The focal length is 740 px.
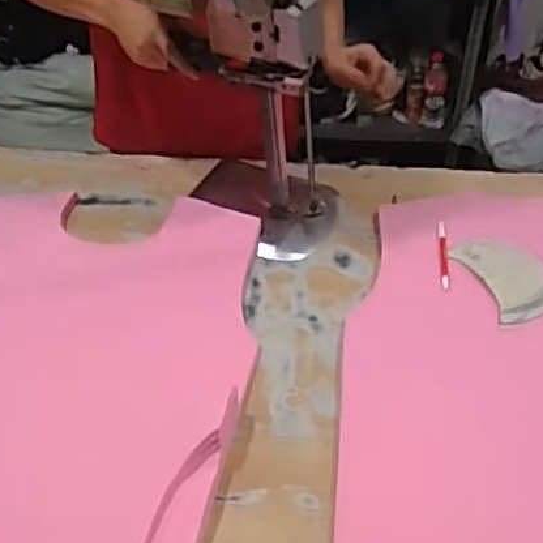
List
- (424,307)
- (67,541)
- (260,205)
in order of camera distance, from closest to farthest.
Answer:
1. (67,541)
2. (424,307)
3. (260,205)

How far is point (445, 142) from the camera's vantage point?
90.34 inches

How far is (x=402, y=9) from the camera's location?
2209 millimetres

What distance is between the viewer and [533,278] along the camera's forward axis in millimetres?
1041

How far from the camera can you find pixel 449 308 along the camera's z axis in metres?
1.023

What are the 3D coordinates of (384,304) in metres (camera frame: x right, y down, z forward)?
(0.160, 0.050, 1.051)

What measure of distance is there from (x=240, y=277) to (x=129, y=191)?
0.948ft

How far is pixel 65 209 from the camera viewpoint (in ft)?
4.001

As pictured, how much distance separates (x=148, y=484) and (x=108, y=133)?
73.7 centimetres

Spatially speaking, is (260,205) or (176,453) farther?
(260,205)

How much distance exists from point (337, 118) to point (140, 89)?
114.3 centimetres

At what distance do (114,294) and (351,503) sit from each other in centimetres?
47.4

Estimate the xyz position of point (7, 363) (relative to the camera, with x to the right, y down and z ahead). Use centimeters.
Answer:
(-34.8, 12.4, 98.2)

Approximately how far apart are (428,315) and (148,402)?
39.8 cm

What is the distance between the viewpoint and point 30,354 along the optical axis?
99.8 centimetres

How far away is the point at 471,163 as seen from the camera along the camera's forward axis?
2302 mm

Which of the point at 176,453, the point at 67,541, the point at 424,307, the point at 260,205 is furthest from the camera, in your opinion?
the point at 260,205

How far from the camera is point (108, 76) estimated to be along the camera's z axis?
1297 mm

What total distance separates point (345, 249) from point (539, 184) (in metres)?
0.343

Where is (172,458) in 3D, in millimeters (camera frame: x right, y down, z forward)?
(-117, 223, 862)

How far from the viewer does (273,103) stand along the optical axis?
107.1cm
